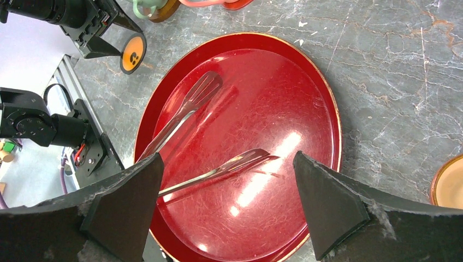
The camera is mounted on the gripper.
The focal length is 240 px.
How far do I need to slide sideways to line up with the orange disc near (134, 52)?
(1) right: 19 cm (2) left: 19 cm
(2) left: 19 cm
Should the end effector go left or right so it's aligned with the brown saucer near (447, 181)?
(1) left (2) right
(2) right
Looking down the gripper's axis, how far ahead of the tips is the orange disc near (134, 52)?
(1) 54 cm (2) 84 cm (3) 35 cm (4) 131 cm
(3) 35 cm
